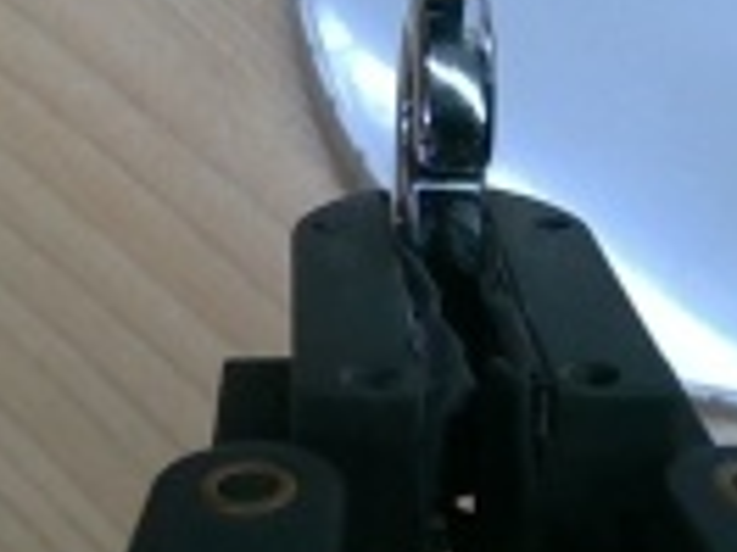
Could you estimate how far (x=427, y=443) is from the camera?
86mm

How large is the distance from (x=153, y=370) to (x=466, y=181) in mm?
108

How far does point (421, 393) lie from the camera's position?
81 mm

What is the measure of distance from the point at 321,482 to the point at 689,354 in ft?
0.430

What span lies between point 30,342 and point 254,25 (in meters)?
0.068

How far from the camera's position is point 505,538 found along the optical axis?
86 mm

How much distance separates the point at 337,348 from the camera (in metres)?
0.087

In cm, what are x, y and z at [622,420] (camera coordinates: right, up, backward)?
(1.6, -0.9, -8.0)

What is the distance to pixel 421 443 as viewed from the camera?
0.081 m

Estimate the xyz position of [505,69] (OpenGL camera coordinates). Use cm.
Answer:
(2.3, 3.5, -20.3)

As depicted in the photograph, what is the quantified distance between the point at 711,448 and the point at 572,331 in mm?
14

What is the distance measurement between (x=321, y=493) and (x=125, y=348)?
0.447ft

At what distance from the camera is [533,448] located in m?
0.082

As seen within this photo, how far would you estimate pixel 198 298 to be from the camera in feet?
0.679

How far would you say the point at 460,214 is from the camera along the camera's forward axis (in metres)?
0.109

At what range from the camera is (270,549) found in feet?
0.227

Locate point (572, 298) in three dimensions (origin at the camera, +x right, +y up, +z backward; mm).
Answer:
(15, -2, -93)
